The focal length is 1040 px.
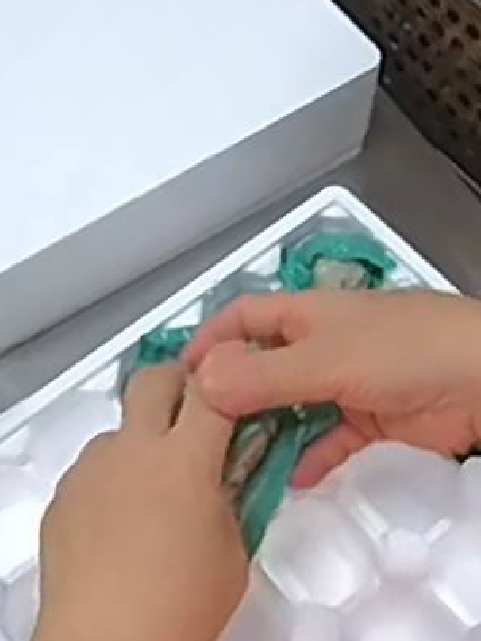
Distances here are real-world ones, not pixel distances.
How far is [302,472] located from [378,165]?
318 mm

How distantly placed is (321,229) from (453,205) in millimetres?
148

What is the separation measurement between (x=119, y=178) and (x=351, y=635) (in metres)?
0.279

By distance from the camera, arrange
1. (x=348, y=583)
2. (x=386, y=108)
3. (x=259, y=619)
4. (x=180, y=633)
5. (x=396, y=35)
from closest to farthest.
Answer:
(x=180, y=633)
(x=259, y=619)
(x=348, y=583)
(x=386, y=108)
(x=396, y=35)

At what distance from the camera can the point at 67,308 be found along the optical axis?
2.121 feet

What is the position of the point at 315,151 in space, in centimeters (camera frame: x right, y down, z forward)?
(4.8, -11.0, 67.0)

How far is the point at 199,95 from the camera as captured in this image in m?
0.624

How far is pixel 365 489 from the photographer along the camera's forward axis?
1.819 ft

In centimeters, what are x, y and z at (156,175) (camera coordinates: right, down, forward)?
(-4.9, -8.5, 59.7)

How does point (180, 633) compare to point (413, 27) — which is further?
point (413, 27)

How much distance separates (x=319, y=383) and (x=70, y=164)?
0.279 meters

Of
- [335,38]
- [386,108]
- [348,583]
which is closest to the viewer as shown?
[348,583]

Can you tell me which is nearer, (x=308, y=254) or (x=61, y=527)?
(x=61, y=527)

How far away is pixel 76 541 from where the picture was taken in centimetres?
36.1

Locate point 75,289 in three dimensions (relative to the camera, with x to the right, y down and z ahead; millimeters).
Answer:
(-104, -20, 649)

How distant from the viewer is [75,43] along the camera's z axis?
635 mm

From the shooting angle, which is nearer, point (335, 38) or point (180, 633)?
point (180, 633)

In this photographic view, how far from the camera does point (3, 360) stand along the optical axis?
62.4 cm

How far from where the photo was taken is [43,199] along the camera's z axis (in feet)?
1.928

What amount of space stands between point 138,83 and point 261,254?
15.2 centimetres

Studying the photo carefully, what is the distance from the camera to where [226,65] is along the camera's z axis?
0.628 meters

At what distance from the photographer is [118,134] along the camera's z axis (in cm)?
61.3
